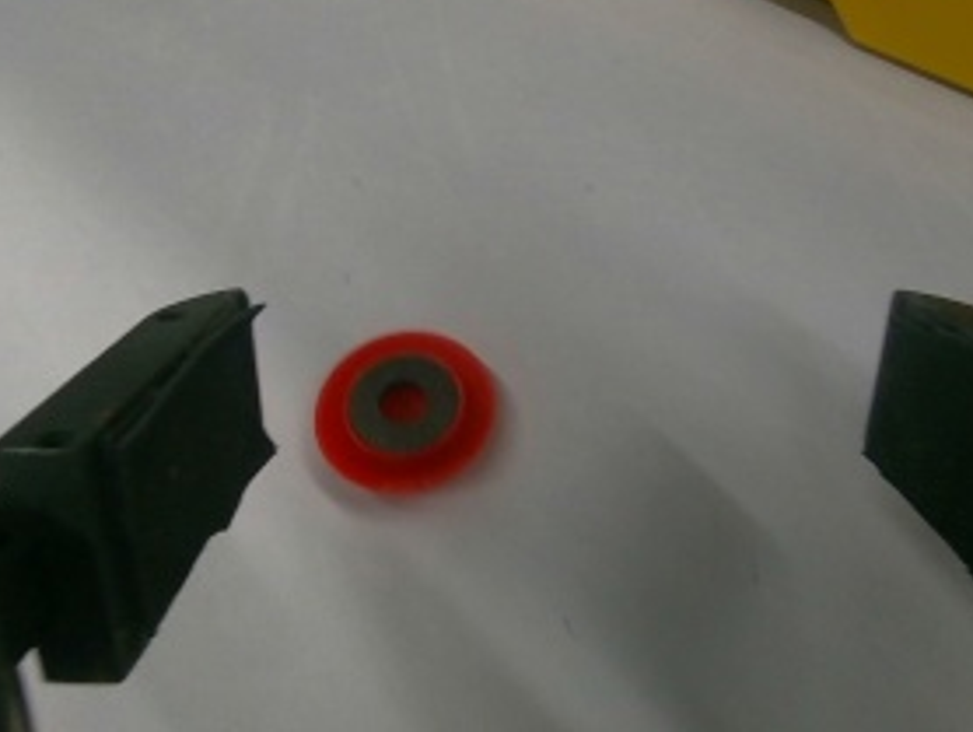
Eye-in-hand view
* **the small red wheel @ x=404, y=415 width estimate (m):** 0.028
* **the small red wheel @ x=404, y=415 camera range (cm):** 12.2
